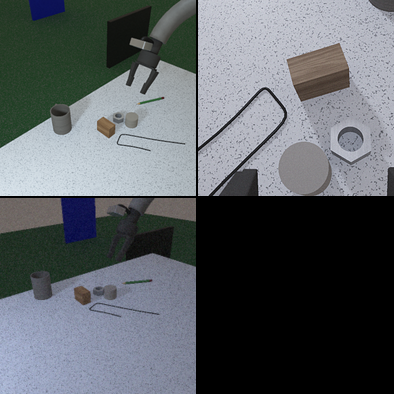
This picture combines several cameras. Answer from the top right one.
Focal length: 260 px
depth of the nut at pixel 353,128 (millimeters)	265
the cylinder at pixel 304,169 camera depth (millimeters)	236
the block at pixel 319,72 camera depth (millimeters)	264
